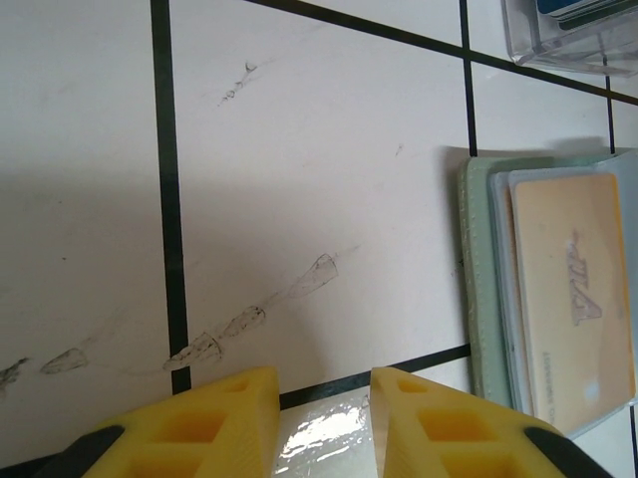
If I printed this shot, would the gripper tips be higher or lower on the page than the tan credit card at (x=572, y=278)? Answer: lower
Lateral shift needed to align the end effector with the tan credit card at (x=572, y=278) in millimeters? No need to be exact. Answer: 89 millimetres right
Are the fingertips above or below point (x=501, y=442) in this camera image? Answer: above
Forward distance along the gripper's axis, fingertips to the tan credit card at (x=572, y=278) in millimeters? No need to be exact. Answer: approximately 50 millimetres
